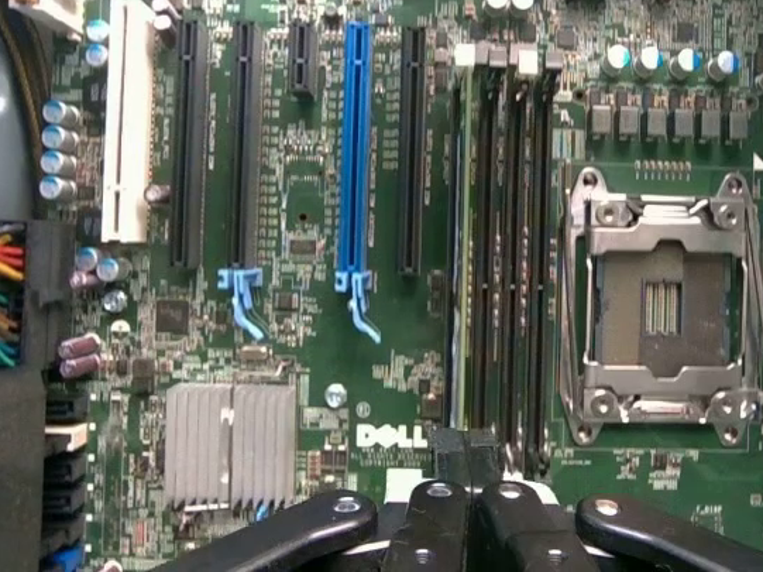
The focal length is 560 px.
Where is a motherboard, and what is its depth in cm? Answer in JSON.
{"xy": [298, 362], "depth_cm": 20.7}
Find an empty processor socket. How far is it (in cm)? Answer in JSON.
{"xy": [663, 297], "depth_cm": 20.8}
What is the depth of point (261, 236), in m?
0.207
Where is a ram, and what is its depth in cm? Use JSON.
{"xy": [464, 249], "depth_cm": 20.0}
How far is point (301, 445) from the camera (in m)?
0.206
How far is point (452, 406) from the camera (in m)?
0.203
